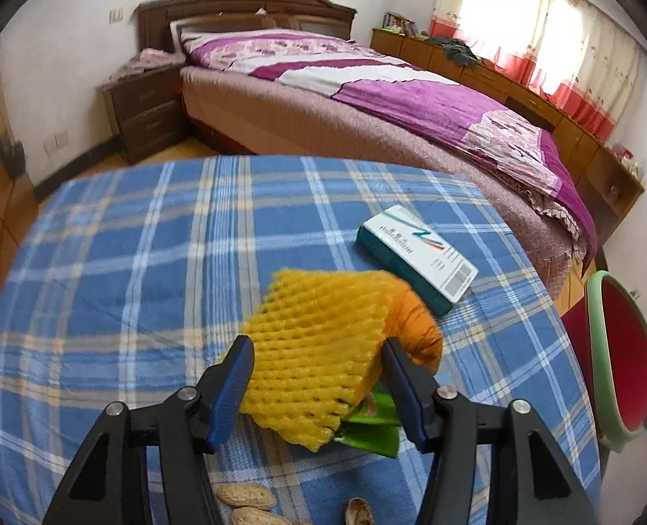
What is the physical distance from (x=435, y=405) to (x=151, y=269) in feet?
0.620

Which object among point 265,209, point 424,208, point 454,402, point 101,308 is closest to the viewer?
point 454,402

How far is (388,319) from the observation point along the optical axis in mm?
106

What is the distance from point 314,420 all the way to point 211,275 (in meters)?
0.120

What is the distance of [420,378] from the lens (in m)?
0.081

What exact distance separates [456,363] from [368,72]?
133.6cm

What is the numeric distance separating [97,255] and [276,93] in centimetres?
86.5

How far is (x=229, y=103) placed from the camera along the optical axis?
3.088ft

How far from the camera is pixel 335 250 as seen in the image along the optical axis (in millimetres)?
200

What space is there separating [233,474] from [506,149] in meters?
0.802

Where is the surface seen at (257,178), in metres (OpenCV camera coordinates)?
(-0.064, -0.081, 0.244)

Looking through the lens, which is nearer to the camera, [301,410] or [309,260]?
[301,410]

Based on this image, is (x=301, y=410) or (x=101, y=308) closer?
(x=301, y=410)

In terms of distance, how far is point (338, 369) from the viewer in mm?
98

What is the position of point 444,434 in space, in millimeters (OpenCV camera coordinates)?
(33, 46, 56)

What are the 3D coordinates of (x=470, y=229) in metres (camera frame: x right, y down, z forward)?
(0.154, -0.036, 0.249)

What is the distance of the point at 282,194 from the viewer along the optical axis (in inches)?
9.18

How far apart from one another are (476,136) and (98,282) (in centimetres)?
80.2

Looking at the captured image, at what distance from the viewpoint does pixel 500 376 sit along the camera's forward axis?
149 mm

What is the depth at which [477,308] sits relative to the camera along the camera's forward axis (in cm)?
18.5

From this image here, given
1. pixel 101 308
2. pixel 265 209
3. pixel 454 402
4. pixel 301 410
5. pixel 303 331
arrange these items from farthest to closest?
pixel 265 209
pixel 101 308
pixel 303 331
pixel 301 410
pixel 454 402

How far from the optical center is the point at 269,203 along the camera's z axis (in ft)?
0.733
